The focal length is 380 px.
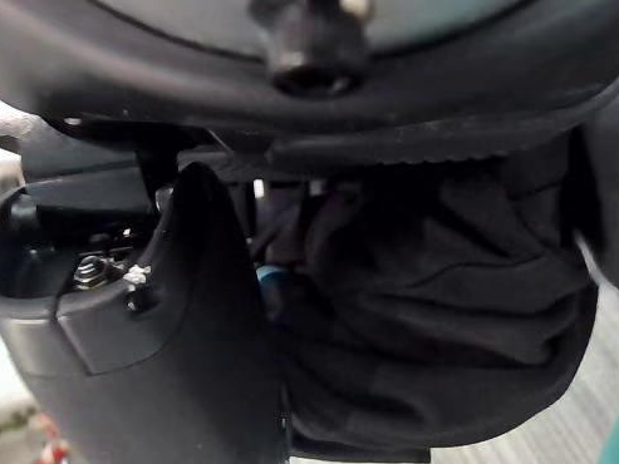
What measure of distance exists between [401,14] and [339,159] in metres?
0.03

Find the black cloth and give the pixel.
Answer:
[437,294]

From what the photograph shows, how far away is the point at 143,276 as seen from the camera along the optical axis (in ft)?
0.18

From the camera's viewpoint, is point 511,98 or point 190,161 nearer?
point 511,98

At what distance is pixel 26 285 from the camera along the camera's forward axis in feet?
0.18

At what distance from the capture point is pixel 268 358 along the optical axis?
0.08 metres

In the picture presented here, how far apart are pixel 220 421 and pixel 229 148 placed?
0.05m

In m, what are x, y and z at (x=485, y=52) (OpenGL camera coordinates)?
(0.023, 0.024, -0.052)

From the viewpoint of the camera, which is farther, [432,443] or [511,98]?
[432,443]

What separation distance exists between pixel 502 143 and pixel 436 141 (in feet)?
0.04

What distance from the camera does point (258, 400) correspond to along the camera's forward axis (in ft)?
0.26

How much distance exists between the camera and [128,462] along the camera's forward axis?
6.9 cm

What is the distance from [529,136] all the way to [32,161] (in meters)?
0.08

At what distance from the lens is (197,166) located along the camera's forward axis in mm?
72

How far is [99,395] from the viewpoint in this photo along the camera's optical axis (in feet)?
0.19

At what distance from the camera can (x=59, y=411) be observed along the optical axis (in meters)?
0.06

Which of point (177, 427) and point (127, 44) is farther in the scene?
point (177, 427)

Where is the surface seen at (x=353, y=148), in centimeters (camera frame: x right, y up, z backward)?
(0.7, 1.4, -6.6)
